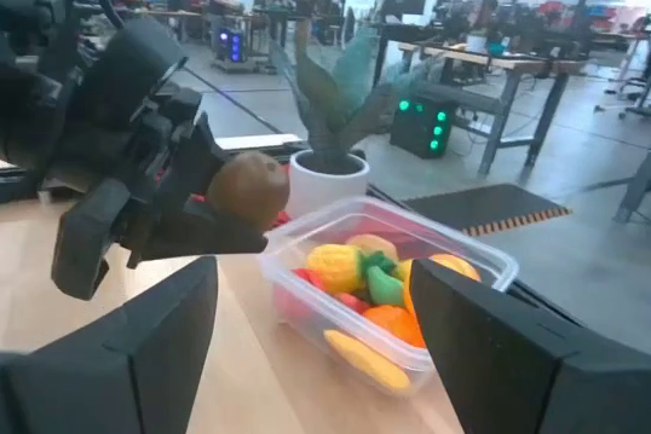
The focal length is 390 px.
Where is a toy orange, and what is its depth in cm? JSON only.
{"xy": [392, 318], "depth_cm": 30.0}
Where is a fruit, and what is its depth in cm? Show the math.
Pixel: (355, 351)
Endpoints: (325, 333), (408, 387)
Size in pixels = √((408 - 325)² + (387 - 333)²) = 99 px
Physical size ≈ 6.7 cm
Depth = focal length × physical size / size in pixels = 390 × 6.7 / 99 = 26.4 cm
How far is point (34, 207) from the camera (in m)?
0.49
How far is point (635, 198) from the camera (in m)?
2.48
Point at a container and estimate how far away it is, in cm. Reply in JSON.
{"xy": [309, 308], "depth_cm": 29.6}
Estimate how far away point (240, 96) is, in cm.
447.7
